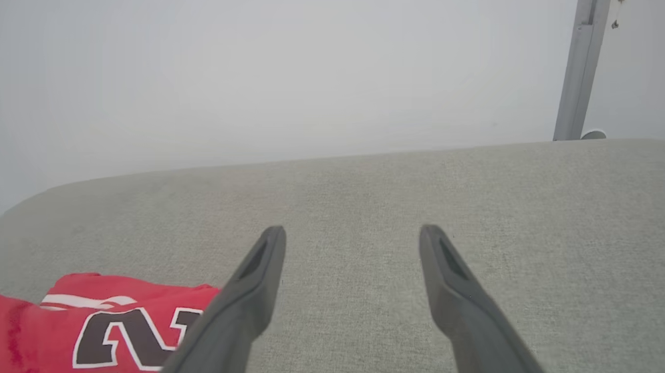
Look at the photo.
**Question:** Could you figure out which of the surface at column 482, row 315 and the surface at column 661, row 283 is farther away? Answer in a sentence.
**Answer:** The surface at column 661, row 283 is more distant.

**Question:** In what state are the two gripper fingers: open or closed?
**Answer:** Open

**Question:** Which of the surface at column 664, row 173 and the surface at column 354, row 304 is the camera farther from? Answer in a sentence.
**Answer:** That would be the surface at column 664, row 173.

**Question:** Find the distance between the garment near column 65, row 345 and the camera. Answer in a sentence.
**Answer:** The garment near column 65, row 345 sits about 220 millimeters away.

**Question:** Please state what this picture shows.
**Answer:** The picture shows a red fabric item with black and white markings lying on a grey surface, with two grey gripper fingers in the foreground.

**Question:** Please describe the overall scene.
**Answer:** A grey, fabric-like surface extends across the view in front of a plain, pale wall. Two dark grey gripper fingers reach in from the bottom edge, and a red cloth item with black and white lettering or numbering lies at the lower left. A grey vertical post is visible at the upper right.

